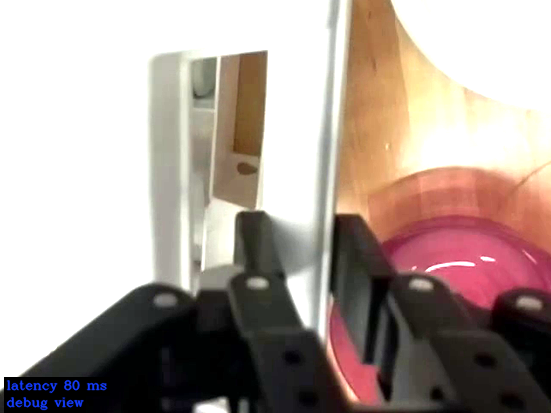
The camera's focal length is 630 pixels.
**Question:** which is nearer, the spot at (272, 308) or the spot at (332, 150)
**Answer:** The spot at (272, 308)

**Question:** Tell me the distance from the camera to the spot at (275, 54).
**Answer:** 0.144 m

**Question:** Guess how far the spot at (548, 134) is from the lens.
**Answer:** 0.317 m

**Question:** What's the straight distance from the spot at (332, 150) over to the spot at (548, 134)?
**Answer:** 0.200 m

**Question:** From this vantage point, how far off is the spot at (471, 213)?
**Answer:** 0.338 m

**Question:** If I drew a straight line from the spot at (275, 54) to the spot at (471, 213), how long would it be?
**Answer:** 0.221 m

